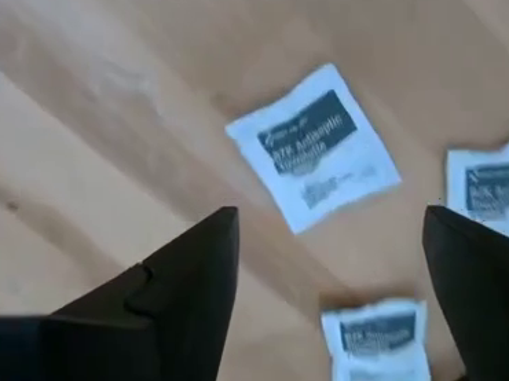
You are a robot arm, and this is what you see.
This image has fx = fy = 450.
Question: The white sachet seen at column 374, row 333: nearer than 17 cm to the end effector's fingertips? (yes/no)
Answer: Yes.

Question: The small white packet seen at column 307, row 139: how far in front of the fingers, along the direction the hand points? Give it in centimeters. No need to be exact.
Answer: Roughly 7 cm.

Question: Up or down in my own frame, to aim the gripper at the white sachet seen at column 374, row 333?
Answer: Down.

